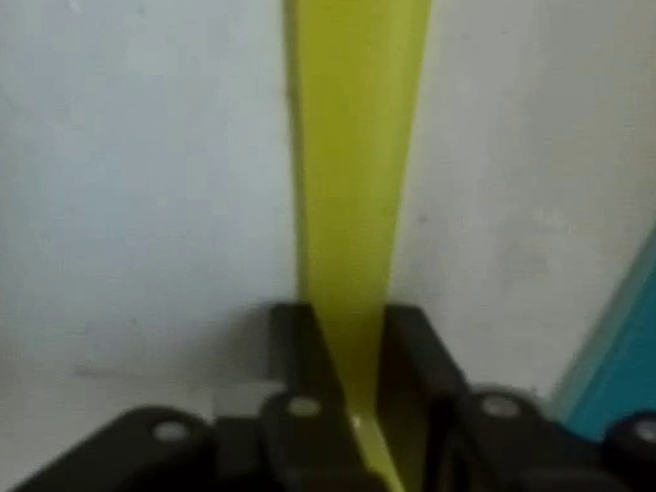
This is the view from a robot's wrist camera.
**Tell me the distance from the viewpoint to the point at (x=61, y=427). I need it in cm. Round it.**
17

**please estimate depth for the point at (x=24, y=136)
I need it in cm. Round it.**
15

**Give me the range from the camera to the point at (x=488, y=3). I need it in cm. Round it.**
16

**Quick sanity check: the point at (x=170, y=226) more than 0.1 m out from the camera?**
Yep

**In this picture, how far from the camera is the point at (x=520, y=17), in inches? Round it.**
6

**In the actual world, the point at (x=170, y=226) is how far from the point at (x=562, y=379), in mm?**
79

